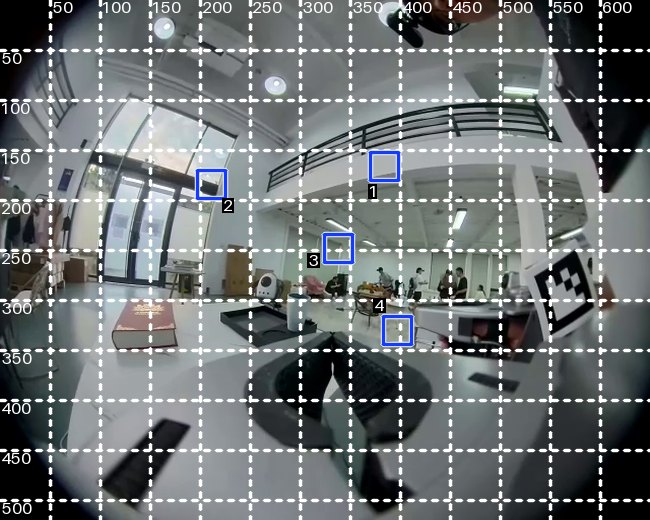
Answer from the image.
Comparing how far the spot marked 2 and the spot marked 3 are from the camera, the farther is the spot marked 3.
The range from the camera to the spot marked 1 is one hundred ninety-three centimetres.
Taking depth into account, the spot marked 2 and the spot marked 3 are five hundred twenty-six centimetres apart.
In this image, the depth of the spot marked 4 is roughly three hundred twenty-two centimetres.
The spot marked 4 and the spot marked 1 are three hundred thirty-nine centimetres apart.
